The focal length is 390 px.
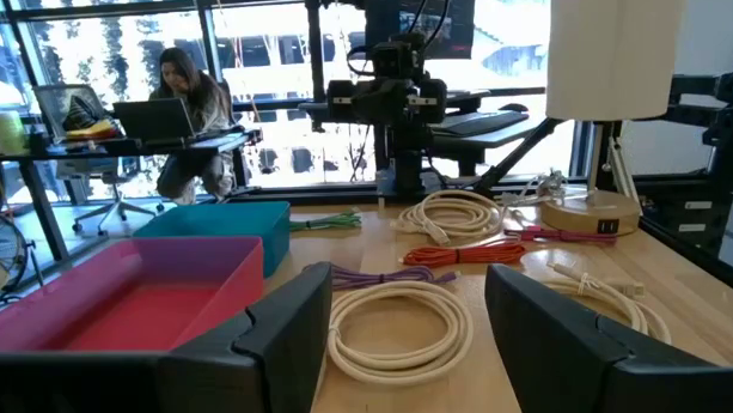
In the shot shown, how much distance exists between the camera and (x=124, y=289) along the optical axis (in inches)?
18.13

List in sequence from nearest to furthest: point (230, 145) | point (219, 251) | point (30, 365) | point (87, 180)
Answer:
1. point (30, 365)
2. point (219, 251)
3. point (230, 145)
4. point (87, 180)

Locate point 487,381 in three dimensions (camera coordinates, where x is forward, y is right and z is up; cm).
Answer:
(31.4, 10.0, -14.4)

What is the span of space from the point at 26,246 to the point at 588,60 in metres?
2.800

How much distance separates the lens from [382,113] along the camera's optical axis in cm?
56.7

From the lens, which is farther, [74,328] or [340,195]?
[340,195]

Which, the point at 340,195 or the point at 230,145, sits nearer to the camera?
the point at 340,195

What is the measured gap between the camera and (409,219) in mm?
655

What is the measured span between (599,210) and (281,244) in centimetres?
46.5

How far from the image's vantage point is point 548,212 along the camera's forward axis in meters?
0.599

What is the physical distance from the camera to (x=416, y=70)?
611mm

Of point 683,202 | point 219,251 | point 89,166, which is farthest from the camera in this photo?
point 89,166

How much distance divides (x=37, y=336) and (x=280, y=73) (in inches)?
127.90

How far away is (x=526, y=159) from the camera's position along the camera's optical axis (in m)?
0.813

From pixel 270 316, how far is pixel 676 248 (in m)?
0.625

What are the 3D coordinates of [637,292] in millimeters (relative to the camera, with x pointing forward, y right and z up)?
(415, 298, -94)

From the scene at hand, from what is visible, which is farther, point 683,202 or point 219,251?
point 683,202

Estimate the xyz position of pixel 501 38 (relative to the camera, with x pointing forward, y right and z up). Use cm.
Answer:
(285.4, 100.2, 123.9)

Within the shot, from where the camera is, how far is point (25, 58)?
10.870 feet

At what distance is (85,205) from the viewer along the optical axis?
3.655 m

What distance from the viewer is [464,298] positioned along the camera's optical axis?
0.432 m

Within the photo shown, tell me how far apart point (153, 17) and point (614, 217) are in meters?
3.727

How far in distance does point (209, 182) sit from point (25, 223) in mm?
2068
